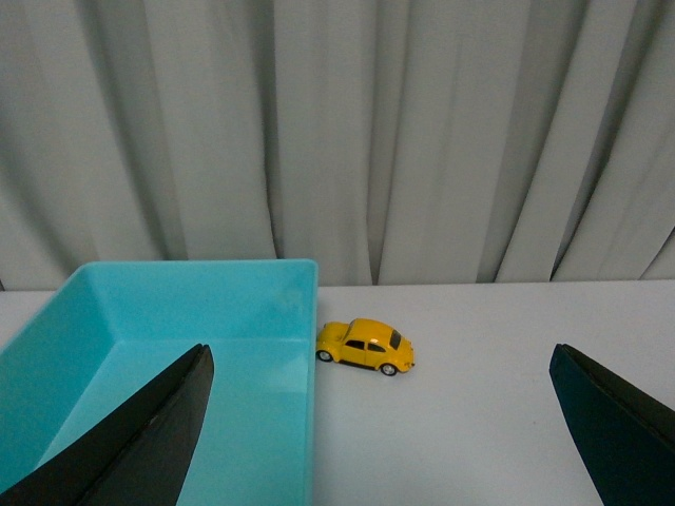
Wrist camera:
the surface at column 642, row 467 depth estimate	7.5 centimetres
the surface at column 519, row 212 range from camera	53.8 centimetres
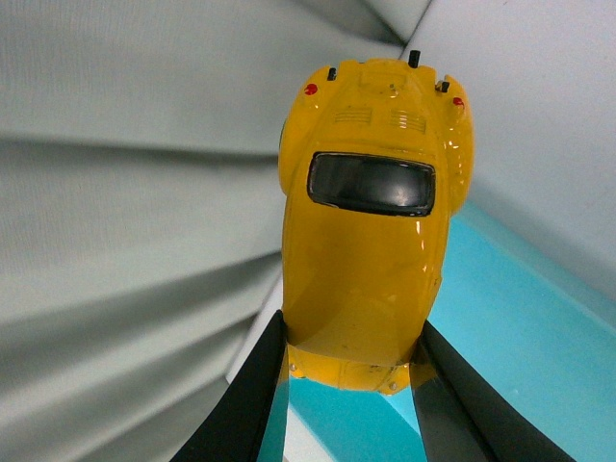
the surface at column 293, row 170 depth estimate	8.8 centimetres
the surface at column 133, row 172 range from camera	20.6 centimetres
